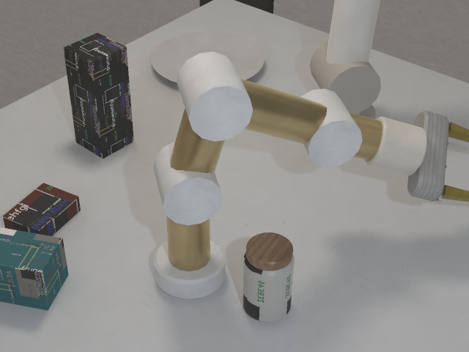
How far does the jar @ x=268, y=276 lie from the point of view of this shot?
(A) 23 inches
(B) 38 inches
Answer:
(B) 38 inches
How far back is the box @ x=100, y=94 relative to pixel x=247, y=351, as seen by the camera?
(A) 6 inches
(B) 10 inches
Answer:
(B) 10 inches
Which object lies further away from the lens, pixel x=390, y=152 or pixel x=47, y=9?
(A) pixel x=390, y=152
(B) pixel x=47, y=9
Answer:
(B) pixel x=47, y=9
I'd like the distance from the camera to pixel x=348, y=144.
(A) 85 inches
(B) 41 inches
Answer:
(B) 41 inches
